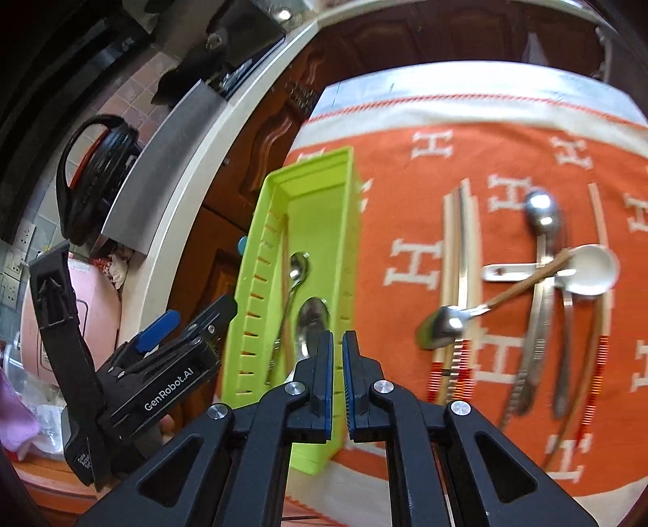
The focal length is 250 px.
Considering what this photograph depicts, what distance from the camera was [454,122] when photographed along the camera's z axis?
235 mm

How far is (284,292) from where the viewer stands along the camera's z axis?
0.266 metres

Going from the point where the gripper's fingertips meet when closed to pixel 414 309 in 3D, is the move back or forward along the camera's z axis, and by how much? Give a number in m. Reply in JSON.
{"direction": "forward", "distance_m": 0.070}

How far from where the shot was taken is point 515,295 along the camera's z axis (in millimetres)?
157

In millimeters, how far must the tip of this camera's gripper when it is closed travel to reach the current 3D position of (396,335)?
86

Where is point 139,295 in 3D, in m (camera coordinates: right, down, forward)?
(-0.287, 0.025, 0.280)

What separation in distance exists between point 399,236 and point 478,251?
76mm

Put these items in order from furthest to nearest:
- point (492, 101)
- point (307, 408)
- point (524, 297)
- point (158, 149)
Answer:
point (158, 149)
point (492, 101)
point (524, 297)
point (307, 408)

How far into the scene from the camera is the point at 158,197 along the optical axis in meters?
0.311

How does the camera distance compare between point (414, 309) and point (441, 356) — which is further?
point (414, 309)

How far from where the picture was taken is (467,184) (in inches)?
8.15

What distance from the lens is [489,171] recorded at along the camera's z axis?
0.199 metres

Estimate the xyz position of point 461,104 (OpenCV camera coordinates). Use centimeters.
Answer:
(16.7, -23.0, 23.7)

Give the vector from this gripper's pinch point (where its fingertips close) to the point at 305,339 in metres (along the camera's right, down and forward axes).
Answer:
(-0.029, 0.020, 0.096)

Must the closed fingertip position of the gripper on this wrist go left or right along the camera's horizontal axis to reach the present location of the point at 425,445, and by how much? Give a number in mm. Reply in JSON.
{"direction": "right", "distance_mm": 23}

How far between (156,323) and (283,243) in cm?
17.2

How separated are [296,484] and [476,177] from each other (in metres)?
0.359

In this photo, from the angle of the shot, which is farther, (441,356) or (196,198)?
(196,198)

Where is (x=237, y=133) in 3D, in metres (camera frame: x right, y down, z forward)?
(-0.176, -0.263, 0.369)

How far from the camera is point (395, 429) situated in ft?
0.198

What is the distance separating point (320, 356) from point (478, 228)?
17.8cm

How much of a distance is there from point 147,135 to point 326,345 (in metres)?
1.019

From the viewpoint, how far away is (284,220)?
0.303 m

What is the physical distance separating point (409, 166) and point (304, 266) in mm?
160

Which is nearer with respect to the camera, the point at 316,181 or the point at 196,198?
the point at 316,181

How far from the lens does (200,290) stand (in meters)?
0.366

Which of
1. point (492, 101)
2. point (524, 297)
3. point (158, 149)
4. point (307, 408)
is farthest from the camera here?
point (158, 149)
